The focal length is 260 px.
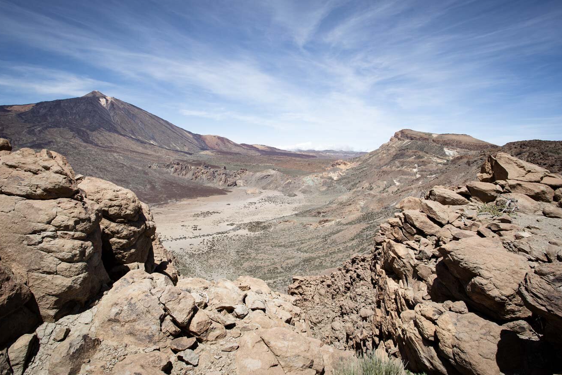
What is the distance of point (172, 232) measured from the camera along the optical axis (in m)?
30.1

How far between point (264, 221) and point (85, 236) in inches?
1216

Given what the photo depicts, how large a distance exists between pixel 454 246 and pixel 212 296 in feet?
18.0

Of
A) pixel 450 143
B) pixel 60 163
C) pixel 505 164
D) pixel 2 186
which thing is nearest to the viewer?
pixel 2 186

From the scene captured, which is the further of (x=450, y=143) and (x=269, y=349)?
(x=450, y=143)

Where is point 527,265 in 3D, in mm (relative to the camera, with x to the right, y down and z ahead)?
(4003, 1272, 4208)

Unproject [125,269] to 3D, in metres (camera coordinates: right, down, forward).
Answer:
(-3.71, 1.97, 6.09)

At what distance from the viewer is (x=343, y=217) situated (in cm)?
2749

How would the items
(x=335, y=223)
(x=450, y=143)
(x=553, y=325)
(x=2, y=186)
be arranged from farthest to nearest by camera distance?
(x=450, y=143), (x=335, y=223), (x=2, y=186), (x=553, y=325)

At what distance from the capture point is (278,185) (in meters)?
66.1

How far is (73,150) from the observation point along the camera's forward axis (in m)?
61.4

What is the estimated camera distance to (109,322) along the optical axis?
4.43 m

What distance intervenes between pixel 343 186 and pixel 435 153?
18215mm

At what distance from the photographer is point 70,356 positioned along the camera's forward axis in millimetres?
3768

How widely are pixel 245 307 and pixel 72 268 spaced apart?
12.2 feet

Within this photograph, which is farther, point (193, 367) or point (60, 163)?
point (60, 163)

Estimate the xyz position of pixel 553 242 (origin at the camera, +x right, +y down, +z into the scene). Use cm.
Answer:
(487, 99, 463)

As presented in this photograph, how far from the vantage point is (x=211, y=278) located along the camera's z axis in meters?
16.8

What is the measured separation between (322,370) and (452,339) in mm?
2345

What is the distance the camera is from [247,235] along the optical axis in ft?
92.2

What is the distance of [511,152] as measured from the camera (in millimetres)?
19342

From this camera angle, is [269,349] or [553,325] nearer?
[553,325]

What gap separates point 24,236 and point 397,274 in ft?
27.2
